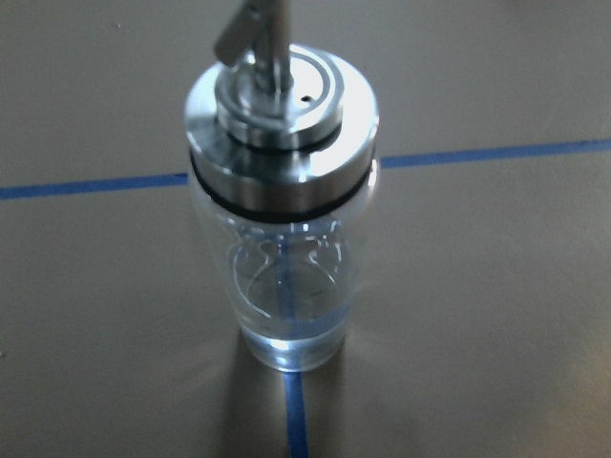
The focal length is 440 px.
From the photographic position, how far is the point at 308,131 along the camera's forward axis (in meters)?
0.114

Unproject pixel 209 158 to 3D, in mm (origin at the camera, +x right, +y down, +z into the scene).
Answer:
(-25, -18, 116)

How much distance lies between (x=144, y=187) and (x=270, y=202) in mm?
210

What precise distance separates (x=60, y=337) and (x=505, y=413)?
249 millimetres

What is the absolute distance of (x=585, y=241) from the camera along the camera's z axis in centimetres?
28.6

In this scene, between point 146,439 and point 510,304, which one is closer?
point 146,439

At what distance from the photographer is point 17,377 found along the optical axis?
0.240 metres

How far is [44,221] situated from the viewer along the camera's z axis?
28.9cm

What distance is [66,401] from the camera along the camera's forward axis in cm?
23.5

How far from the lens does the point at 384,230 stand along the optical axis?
28.8cm

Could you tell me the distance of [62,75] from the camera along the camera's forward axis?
0.357 metres

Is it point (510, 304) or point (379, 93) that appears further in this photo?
point (379, 93)

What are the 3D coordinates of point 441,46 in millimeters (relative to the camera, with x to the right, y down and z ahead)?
(116, -156, 379)

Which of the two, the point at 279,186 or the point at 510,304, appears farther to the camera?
the point at 510,304

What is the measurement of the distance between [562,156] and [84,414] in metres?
0.350

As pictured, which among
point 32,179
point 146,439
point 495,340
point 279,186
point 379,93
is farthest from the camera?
point 379,93

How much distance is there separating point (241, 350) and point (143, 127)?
0.613 feet

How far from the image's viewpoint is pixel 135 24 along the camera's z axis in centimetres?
39.0

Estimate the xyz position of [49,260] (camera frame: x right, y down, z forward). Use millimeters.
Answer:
(-161, 20, 275)

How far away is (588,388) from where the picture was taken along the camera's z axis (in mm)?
241

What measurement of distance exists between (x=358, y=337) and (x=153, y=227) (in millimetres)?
148

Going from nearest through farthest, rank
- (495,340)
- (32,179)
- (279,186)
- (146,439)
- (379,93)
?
(279,186) → (146,439) → (495,340) → (32,179) → (379,93)

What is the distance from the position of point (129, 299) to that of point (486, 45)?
1.143 feet
